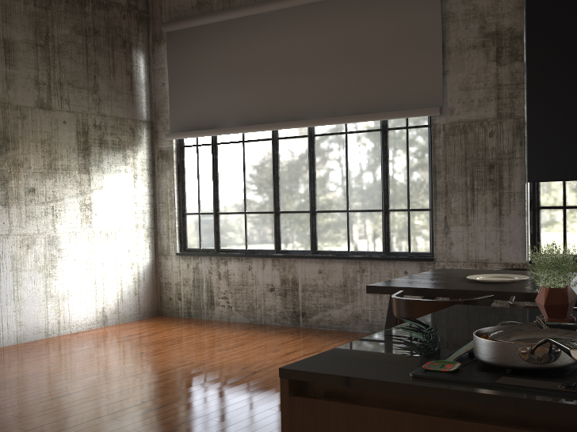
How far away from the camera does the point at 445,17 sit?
8350 millimetres

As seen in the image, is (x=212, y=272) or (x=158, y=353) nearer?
(x=158, y=353)

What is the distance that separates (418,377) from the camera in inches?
65.0

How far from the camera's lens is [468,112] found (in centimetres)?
821

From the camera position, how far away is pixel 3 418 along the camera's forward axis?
5858mm

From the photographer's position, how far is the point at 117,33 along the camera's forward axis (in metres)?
10.6

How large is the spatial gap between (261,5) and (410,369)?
339 inches

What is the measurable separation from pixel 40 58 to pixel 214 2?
2.56 m

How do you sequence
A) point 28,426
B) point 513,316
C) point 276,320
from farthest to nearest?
point 276,320, point 28,426, point 513,316

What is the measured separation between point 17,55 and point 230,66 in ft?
9.16

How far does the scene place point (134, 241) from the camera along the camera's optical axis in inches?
425

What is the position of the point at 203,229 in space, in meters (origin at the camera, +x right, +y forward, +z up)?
(-1.29, 10.77, -0.20)

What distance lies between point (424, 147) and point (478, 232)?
1.27 metres

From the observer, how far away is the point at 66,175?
9812 millimetres

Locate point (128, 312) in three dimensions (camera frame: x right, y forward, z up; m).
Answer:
(-2.40, 10.66, -1.46)

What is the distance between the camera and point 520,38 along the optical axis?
25.8ft

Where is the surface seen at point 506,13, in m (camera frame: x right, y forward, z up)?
(2.49, 7.93, 2.32)

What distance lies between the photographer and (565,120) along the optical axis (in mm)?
7593

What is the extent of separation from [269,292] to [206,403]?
3.98 meters

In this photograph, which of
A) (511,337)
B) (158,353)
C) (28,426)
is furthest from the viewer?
(158,353)

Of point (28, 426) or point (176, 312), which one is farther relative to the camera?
point (176, 312)

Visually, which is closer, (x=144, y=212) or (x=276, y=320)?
(x=276, y=320)

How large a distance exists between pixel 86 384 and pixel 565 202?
213 inches
